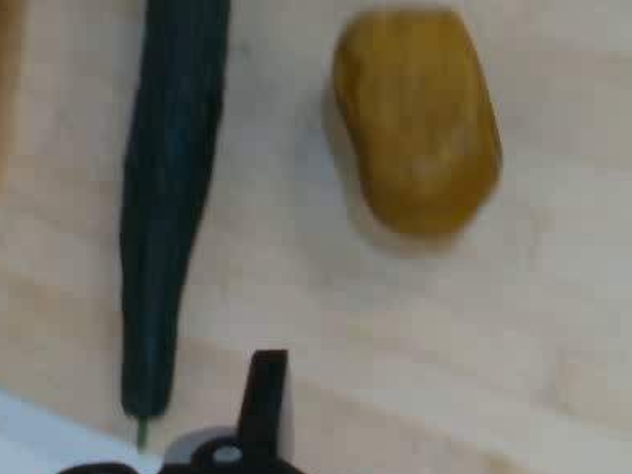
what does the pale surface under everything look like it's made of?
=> light wood
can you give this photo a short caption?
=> two food items on a tabletop
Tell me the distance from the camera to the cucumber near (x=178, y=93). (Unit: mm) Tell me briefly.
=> Estimated at 381 mm.
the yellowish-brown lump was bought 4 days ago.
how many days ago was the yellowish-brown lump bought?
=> it was bought 4 days ago.
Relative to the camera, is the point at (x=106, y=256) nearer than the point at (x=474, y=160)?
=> no
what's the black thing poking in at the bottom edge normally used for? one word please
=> gripping
